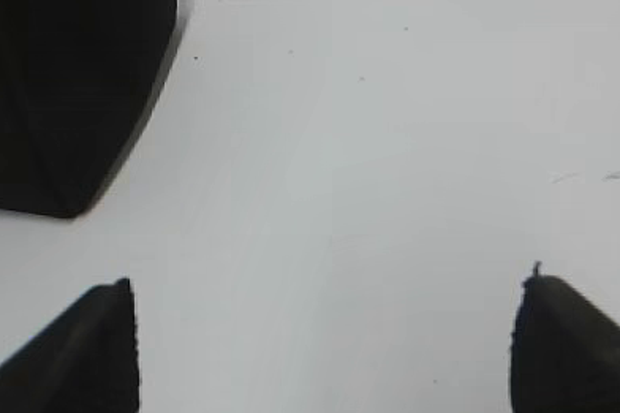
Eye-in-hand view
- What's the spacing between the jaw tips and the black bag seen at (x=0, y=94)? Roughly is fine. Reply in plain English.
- Distance from the claw tips to the black bag seen at (x=0, y=94) is estimated at 26 cm.
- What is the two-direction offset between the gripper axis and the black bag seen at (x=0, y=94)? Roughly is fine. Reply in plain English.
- The in-plane displacement from the gripper axis to the black bag seen at (x=0, y=94) amounts to 13 cm to the left and 3 cm down.
